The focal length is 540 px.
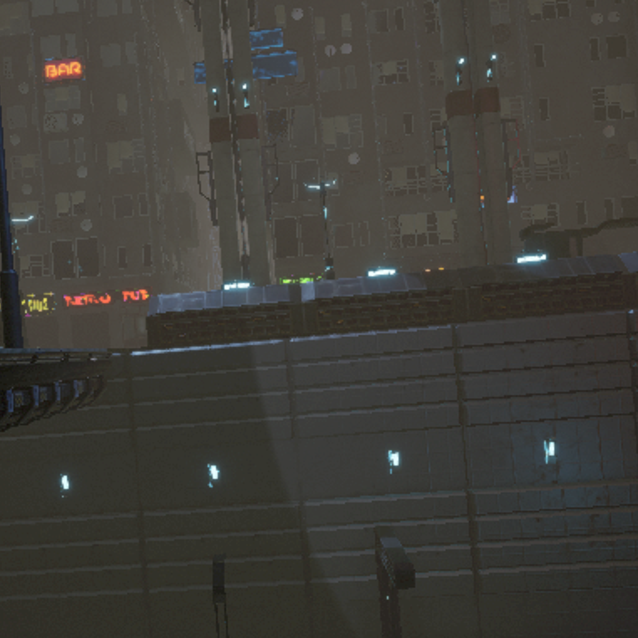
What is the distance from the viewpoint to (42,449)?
18704mm

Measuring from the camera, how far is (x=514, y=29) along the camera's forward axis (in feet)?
107

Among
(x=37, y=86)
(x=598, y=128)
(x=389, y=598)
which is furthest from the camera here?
(x=598, y=128)

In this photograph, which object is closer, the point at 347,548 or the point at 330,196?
the point at 347,548

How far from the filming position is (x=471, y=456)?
20022 mm

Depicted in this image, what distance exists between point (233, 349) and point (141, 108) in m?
19.0

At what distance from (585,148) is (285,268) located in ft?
58.6

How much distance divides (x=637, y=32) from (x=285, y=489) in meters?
31.2

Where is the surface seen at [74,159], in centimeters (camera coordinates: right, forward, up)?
(-1391, 2916, 897)

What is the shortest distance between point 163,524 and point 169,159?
23379 millimetres

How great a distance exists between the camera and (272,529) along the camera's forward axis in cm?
1932

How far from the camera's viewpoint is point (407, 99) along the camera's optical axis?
1260 inches

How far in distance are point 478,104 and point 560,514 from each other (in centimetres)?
1727

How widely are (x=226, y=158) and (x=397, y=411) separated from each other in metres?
13.4

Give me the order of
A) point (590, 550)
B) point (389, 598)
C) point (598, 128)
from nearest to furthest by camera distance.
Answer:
point (389, 598) < point (590, 550) < point (598, 128)

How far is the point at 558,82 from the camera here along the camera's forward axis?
32629 mm

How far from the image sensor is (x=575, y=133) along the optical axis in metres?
32.5

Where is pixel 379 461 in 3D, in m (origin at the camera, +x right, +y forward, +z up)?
(2.07, 19.77, -5.23)

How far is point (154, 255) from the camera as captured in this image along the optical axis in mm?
30657

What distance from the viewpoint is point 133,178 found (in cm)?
3082

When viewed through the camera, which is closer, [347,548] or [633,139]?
[347,548]

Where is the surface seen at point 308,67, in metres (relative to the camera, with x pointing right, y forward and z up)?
(-0.78, 30.20, 13.67)
